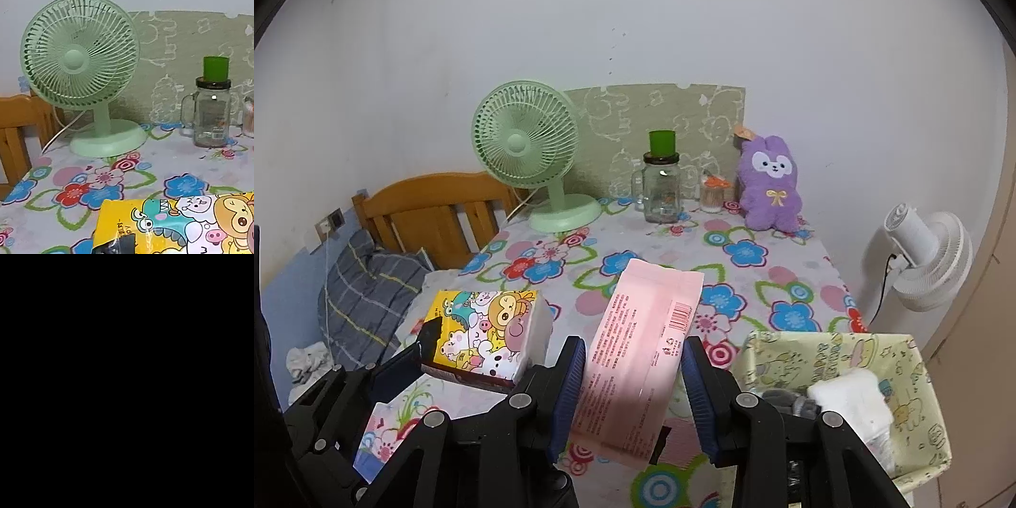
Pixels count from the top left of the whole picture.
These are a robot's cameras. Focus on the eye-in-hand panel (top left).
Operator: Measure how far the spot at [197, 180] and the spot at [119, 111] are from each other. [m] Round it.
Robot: 0.34 m
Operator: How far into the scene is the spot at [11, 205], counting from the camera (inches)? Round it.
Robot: 18 in
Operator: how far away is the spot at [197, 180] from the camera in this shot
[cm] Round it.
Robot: 48 cm
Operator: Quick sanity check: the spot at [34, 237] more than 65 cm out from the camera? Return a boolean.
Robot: false
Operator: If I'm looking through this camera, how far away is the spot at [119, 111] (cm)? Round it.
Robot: 75 cm
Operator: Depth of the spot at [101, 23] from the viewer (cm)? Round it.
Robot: 46 cm
